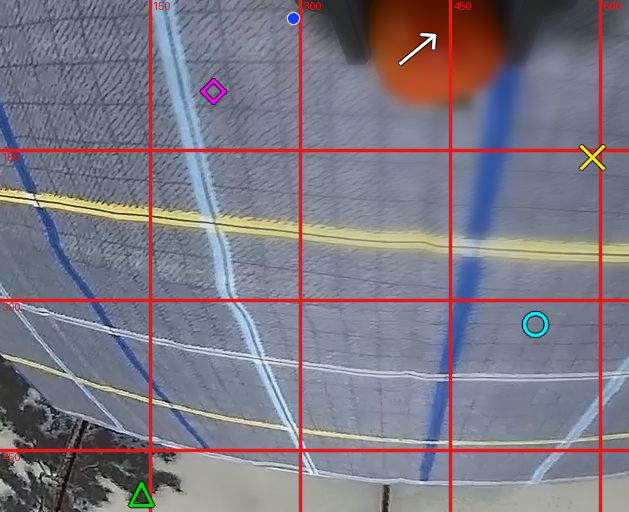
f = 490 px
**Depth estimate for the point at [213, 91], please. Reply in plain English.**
The point at [213, 91] sits about 149 mm away.

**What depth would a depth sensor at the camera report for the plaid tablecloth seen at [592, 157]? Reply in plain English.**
136 mm or so.

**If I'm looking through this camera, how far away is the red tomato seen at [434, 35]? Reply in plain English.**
90 mm.

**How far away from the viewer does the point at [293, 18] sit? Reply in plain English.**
The point at [293, 18] sits about 125 mm away.

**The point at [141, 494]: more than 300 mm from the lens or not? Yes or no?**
yes

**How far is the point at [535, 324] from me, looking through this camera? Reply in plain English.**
Maybe 207 mm.

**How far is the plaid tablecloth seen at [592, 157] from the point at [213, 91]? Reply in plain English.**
~126 mm

